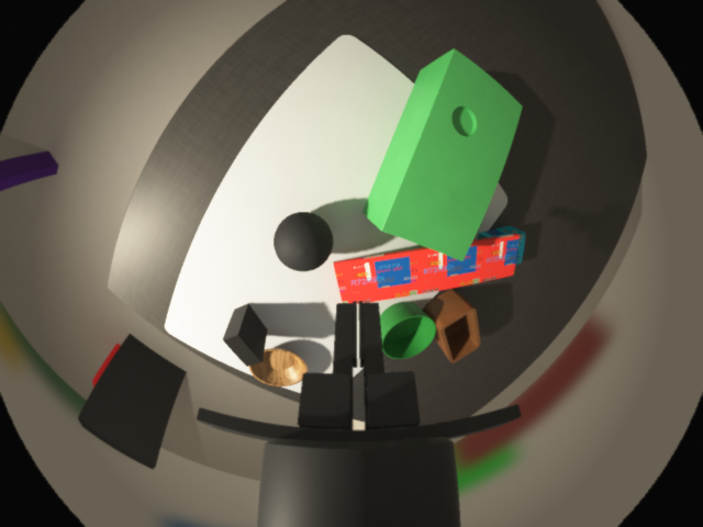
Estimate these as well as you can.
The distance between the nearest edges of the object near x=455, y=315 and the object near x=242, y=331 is 21.6cm.
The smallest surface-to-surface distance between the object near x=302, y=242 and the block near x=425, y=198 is 3.7cm.
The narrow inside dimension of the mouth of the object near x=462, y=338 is 4.6cm.
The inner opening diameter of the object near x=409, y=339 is 7.2cm.
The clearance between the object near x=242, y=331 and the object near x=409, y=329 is 14.3cm.
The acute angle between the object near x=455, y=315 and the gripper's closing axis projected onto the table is 64 deg.
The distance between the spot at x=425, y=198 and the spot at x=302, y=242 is 10.7cm.
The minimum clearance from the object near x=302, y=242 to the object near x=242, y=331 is 8.4cm.
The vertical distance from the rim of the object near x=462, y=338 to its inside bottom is 4.7cm.
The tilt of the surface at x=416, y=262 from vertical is 80 deg.
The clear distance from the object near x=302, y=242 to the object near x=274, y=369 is 12.1cm.
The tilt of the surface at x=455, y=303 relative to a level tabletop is 90 deg.
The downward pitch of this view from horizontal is 64 deg.
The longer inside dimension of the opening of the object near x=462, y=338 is 8.5cm.
